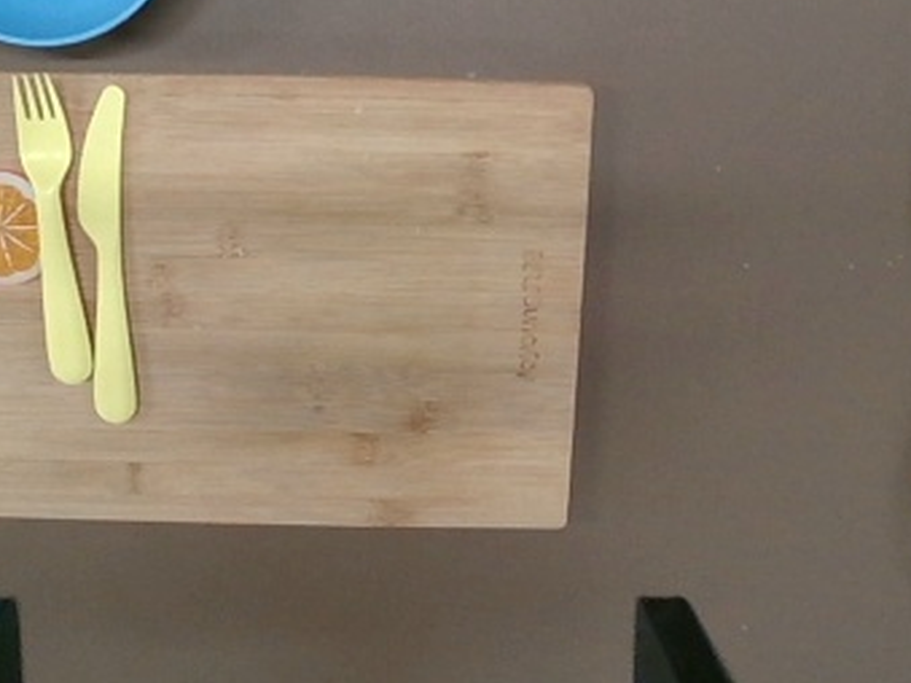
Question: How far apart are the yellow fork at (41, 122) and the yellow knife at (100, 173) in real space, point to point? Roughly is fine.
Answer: 0.04 metres

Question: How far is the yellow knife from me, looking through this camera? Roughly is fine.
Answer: 0.51 metres

